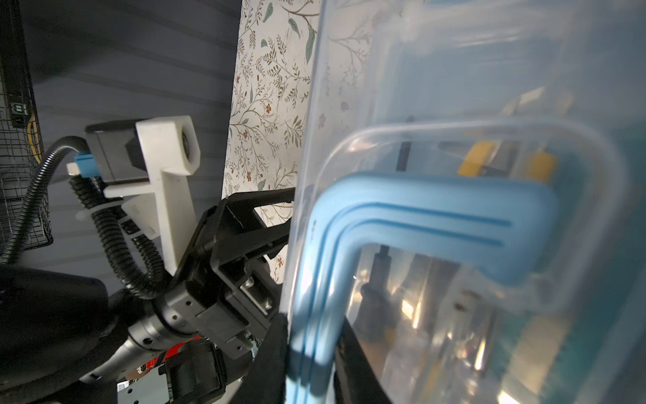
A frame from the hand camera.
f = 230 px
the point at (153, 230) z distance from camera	15cm
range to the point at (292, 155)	32cm
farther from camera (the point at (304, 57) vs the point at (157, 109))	the point at (157, 109)
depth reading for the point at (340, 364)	7cm
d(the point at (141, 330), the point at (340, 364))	16cm
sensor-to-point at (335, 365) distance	8cm
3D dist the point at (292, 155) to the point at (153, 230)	20cm
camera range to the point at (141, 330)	15cm
